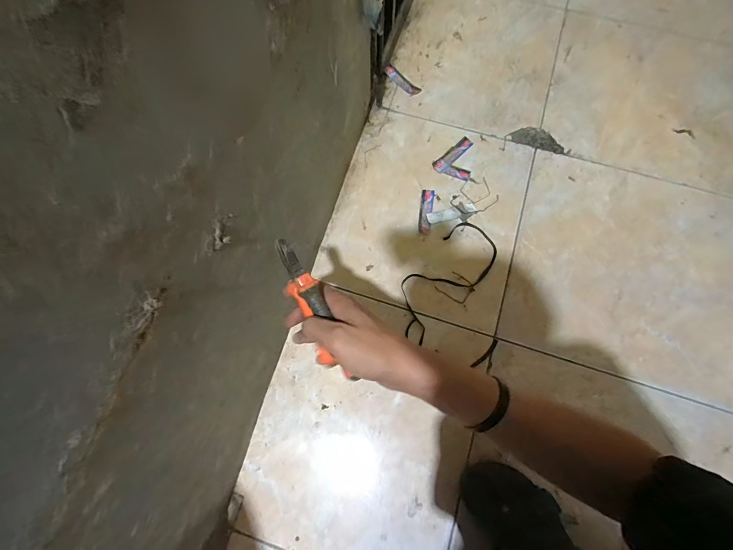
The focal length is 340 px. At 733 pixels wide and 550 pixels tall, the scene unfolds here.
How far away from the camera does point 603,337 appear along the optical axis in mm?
576

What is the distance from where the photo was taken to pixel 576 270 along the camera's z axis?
608 millimetres

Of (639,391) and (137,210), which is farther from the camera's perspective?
(639,391)

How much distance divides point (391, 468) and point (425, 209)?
1.483ft

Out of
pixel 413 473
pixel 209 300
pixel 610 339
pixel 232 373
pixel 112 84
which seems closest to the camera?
pixel 112 84

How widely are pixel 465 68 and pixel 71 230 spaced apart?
80.6 centimetres

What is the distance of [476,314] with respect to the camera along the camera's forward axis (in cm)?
58.7

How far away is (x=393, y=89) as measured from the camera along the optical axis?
727 mm

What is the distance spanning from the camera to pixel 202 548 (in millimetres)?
448

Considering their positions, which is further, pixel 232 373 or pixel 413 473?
pixel 413 473

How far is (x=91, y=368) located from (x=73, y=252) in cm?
7.4

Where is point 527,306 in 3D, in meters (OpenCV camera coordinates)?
(0.286, 0.057, 0.595)

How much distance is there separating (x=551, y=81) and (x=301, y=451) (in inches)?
34.73

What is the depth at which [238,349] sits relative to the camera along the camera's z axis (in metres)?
0.420

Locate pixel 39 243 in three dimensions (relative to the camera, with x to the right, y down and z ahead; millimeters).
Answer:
(-149, -14, 153)

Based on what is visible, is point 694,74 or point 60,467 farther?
point 694,74

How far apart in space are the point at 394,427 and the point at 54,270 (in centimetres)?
49.1

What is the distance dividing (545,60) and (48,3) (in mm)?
889

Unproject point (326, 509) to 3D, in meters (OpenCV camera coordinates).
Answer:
(-0.061, 0.357, 0.511)

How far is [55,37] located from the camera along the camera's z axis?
0.137 meters

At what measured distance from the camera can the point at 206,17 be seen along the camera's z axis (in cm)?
20.9

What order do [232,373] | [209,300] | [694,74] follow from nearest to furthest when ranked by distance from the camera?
[209,300] < [232,373] < [694,74]

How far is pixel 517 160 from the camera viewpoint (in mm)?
675
